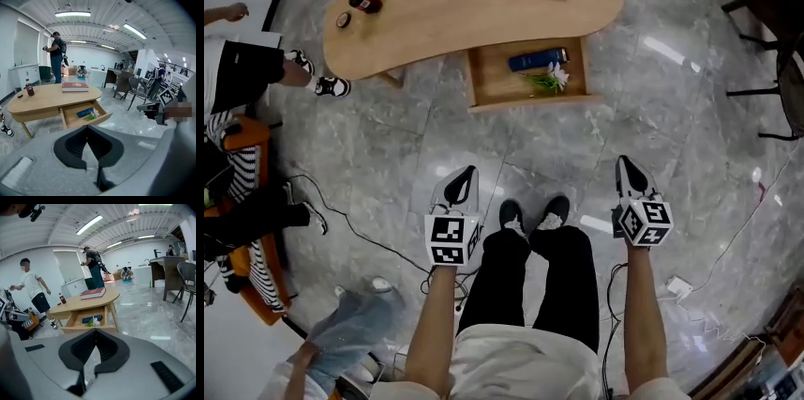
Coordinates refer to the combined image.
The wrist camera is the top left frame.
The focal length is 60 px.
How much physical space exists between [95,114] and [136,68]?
470.6cm

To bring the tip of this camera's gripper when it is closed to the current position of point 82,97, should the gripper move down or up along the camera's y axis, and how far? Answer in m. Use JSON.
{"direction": "up", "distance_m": 0.060}

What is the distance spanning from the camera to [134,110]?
1336 millimetres

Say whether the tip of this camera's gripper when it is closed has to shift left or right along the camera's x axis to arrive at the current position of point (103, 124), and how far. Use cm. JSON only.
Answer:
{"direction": "right", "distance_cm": 10.1}

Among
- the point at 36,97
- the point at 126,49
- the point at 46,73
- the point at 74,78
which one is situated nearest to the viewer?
the point at 36,97

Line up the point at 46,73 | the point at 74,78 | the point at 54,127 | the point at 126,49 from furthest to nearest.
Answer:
the point at 126,49 → the point at 74,78 → the point at 46,73 → the point at 54,127

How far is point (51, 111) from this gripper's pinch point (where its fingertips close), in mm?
415

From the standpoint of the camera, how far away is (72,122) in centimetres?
38.3

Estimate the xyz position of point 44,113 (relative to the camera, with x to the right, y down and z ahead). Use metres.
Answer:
(-0.394, 0.119, 0.319)

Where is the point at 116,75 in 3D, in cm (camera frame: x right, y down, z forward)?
(59.5, -69.3, 170.7)

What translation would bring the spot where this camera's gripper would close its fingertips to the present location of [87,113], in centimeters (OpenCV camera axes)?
(-7.8, 8.3, 35.9)

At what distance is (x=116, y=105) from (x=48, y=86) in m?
1.358

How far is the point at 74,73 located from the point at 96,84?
2.290m

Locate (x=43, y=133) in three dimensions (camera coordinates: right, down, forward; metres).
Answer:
(-0.629, 0.438, 0.438)

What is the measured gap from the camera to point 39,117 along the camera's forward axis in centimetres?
30.3

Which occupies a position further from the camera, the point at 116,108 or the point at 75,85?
the point at 116,108

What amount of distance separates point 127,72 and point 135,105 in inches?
35.46

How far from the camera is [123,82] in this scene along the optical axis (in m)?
1.470

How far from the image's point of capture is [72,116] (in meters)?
0.417

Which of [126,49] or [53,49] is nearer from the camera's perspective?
[53,49]

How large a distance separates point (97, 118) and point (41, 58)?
12.467 feet

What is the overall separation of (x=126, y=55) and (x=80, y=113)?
696.8 centimetres

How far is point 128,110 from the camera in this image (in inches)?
49.28

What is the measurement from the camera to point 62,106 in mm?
455

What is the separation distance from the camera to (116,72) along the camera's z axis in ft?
5.055

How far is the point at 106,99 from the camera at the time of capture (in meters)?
1.503
